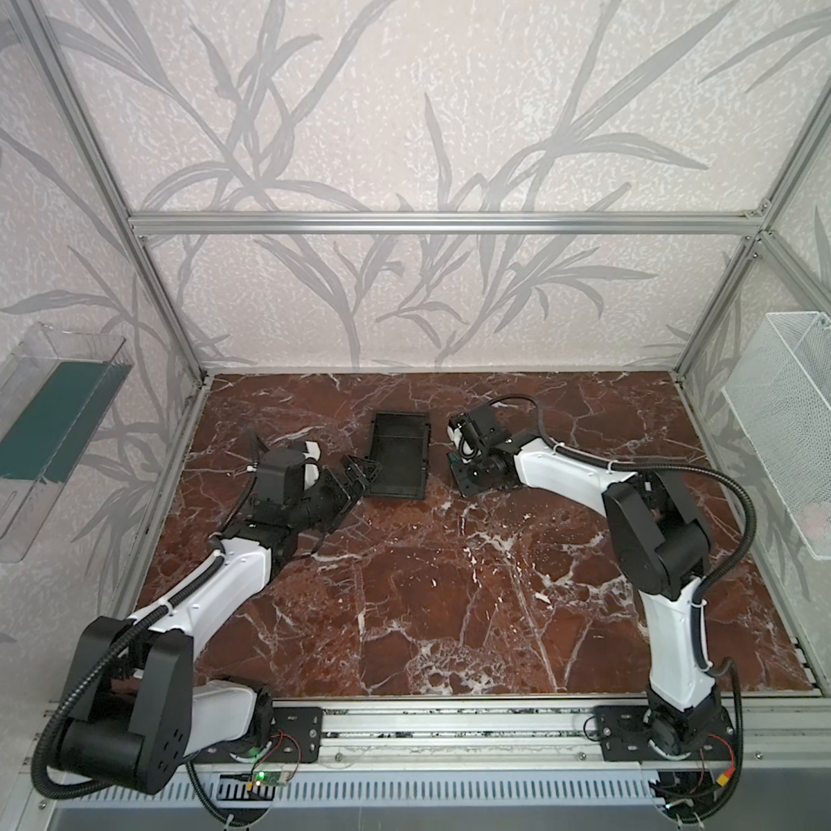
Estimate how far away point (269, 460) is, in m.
0.687
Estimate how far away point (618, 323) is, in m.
1.188
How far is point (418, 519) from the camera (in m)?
0.984
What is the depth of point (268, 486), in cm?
67.1
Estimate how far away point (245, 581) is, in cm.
57.2
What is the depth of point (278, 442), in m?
1.105
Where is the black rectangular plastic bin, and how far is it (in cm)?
(376, 475), 81.7 cm
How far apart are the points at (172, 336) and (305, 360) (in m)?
0.298
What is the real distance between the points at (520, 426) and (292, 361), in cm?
57.5
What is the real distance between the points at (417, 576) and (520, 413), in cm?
45.0
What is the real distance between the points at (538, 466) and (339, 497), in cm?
29.8
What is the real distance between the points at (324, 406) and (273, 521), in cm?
51.9
